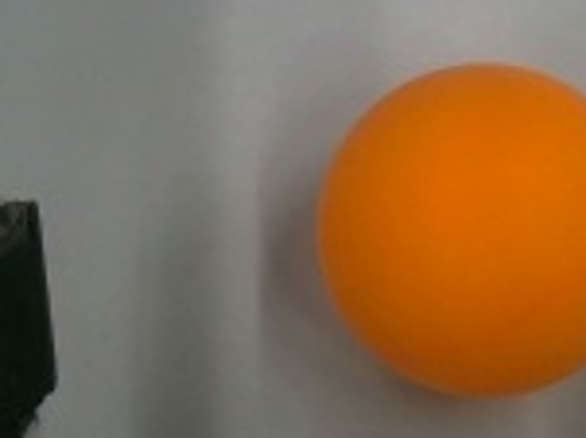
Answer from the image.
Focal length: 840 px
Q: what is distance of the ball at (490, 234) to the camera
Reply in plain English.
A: The range from the camera to the ball at (490, 234) is 8.8 centimeters.
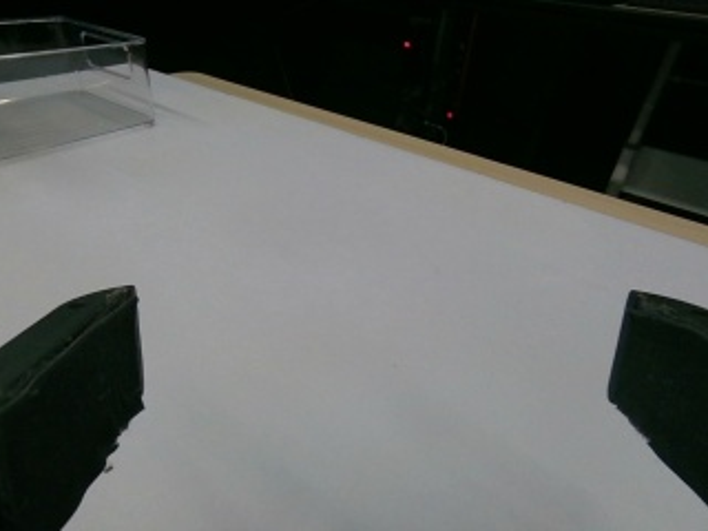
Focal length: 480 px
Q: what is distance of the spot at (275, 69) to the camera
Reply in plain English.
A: The range from the camera to the spot at (275, 69) is 148.5 centimeters.
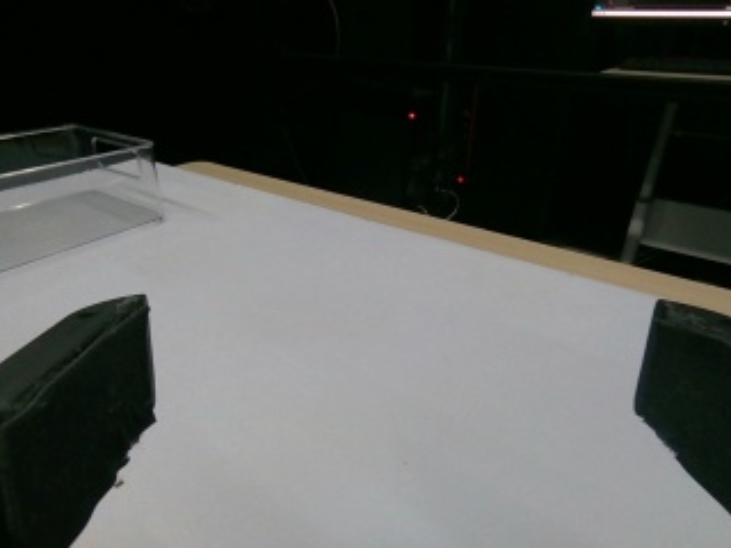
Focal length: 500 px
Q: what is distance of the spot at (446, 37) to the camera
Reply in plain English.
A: The range from the camera to the spot at (446, 37) is 150.2 centimeters.
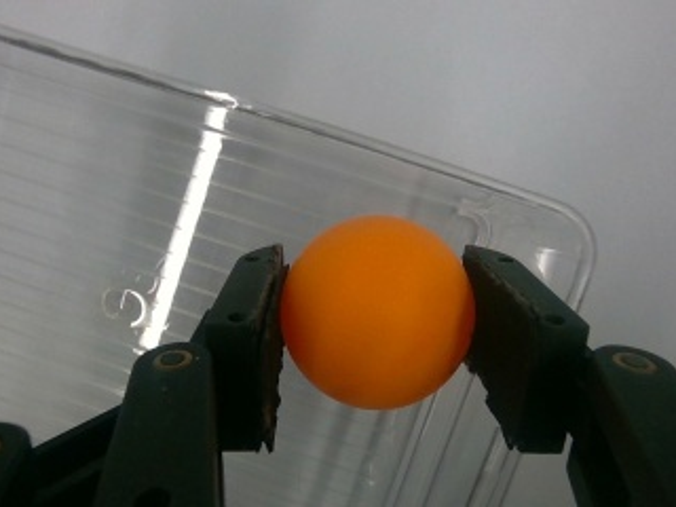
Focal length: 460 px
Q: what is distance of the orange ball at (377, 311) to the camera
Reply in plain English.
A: The range from the camera to the orange ball at (377, 311) is 7.9 centimeters.
